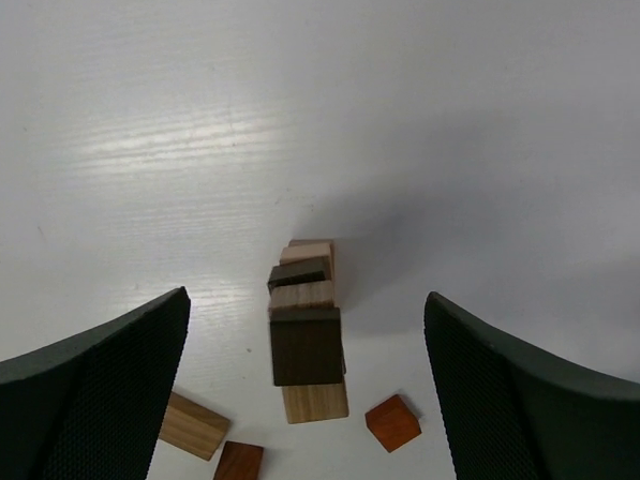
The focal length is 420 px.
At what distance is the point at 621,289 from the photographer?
0.29 metres

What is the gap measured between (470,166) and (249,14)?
0.547ft

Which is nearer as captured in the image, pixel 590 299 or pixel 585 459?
pixel 585 459

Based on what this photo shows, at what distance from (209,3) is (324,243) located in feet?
0.53

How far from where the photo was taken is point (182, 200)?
0.28m

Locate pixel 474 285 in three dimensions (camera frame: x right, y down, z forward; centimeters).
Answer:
(10.7, 3.2, 29.0)

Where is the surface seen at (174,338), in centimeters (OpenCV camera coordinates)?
(-4.7, 3.2, 13.5)

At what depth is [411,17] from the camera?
253mm

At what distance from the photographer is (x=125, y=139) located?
0.27m

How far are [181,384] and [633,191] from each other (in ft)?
1.12

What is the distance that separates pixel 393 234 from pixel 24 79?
255mm

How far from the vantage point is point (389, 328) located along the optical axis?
297 mm

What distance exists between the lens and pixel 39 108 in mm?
266

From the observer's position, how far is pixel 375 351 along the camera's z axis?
0.30 m

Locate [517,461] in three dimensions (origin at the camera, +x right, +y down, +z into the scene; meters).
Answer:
(0.037, 0.041, 0.077)

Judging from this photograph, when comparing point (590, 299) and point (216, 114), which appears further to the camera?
point (590, 299)

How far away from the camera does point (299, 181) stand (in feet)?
0.90

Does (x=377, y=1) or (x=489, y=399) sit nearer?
(x=489, y=399)

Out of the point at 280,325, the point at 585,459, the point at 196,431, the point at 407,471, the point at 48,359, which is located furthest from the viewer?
the point at 407,471

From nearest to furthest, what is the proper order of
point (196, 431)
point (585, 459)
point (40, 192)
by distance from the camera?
point (585, 459)
point (40, 192)
point (196, 431)

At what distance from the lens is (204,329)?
29.9cm

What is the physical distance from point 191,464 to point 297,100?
0.28 meters

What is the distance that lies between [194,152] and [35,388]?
0.22m
